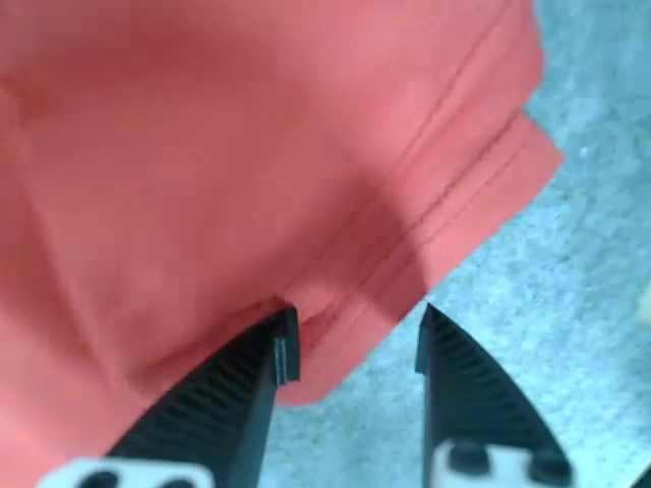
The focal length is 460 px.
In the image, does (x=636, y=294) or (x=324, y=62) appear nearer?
(x=324, y=62)

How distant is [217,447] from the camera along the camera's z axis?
0.084m

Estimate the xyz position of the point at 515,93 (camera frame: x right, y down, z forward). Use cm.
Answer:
(4.1, -3.3, 10.0)

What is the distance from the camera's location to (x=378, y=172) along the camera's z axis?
0.340 ft

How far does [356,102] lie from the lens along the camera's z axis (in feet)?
0.311

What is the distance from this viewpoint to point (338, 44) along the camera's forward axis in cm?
8.8

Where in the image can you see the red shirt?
[204,173]

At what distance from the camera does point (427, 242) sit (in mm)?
113

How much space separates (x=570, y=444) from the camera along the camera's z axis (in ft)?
0.594

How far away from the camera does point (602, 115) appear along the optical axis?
10.7 centimetres

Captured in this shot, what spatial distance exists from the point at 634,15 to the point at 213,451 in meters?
0.121

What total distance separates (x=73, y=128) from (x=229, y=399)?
6.3cm

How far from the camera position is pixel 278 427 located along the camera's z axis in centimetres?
15.7

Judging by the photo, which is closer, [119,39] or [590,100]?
[119,39]

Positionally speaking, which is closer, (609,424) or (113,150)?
(113,150)

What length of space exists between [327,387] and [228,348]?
0.044m

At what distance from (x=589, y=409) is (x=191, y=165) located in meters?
0.165

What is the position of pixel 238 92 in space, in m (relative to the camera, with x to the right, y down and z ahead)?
(-0.017, -0.030, 0.091)
